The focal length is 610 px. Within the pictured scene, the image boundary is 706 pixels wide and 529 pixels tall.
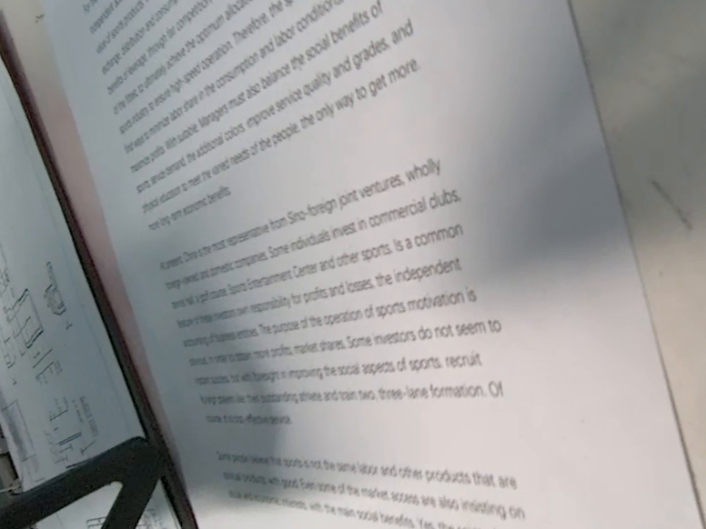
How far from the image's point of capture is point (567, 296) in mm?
105

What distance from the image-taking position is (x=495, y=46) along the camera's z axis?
0.342 ft

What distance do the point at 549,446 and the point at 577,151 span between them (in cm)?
5.6

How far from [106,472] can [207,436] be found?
31mm

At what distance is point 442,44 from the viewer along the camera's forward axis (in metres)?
0.11

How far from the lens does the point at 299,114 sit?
6.07 inches

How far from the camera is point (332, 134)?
14.6cm

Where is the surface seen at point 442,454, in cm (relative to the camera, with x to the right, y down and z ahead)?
(2.2, 4.1, 14.4)

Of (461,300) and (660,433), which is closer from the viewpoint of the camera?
(660,433)

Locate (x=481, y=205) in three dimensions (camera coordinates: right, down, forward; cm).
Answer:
(2.5, -1.0, 11.6)

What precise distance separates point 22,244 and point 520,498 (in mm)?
284

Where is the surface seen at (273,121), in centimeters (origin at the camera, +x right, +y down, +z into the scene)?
(-1.8, -3.4, 16.3)

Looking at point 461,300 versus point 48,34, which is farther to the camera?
point 48,34

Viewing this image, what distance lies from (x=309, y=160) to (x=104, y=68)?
109 millimetres

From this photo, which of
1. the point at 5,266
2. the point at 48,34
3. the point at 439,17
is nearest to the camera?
the point at 439,17

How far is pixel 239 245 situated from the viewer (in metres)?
0.19

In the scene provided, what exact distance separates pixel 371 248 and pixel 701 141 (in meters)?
0.08

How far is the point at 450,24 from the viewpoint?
0.11 metres

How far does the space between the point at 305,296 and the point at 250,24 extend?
66mm

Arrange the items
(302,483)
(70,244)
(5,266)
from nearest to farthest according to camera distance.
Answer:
(302,483)
(70,244)
(5,266)

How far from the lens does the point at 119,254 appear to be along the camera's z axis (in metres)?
0.26

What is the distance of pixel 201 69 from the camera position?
18.4 cm

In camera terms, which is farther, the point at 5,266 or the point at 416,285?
the point at 5,266
